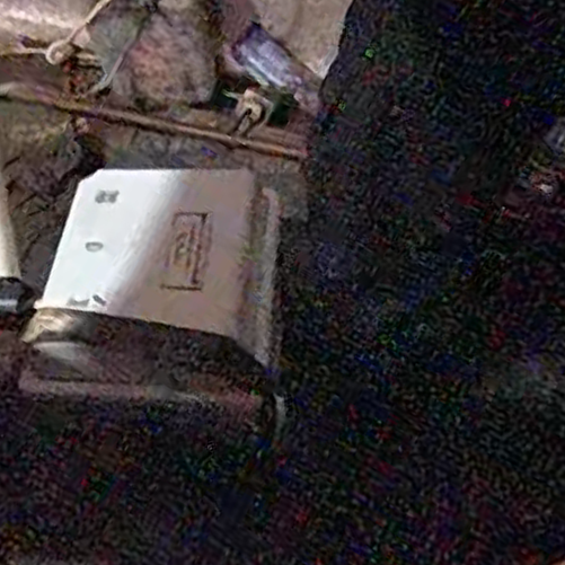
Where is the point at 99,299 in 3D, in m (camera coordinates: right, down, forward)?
(-0.080, 0.008, 0.356)

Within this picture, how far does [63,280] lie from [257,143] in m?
0.961

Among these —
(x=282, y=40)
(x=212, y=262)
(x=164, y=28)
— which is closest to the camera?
(x=212, y=262)

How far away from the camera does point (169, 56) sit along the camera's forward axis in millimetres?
1243

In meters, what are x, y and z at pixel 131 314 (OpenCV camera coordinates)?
(-0.066, 0.014, 0.353)

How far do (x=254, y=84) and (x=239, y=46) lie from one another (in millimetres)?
69

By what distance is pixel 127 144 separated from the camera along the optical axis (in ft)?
4.219

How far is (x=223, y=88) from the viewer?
4.287ft

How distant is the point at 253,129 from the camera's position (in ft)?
4.275

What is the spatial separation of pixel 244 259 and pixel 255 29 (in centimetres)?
102.4

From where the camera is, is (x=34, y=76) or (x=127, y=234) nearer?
(x=127, y=234)

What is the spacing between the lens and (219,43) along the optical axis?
131.4cm

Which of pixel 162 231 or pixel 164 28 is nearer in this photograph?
pixel 162 231

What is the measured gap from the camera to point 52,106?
1337 mm

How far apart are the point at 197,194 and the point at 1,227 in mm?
114

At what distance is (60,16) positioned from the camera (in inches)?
54.12

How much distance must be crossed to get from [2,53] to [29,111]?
14.1 cm

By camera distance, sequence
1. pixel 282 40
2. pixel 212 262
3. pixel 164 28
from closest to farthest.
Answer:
pixel 212 262
pixel 164 28
pixel 282 40

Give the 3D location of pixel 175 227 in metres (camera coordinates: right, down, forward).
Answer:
(-0.050, -0.026, 0.380)

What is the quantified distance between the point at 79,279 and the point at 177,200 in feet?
0.202

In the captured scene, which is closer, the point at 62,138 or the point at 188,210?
the point at 188,210

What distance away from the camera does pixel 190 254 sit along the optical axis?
37.1cm

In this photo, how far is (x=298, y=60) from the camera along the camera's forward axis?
132.6cm
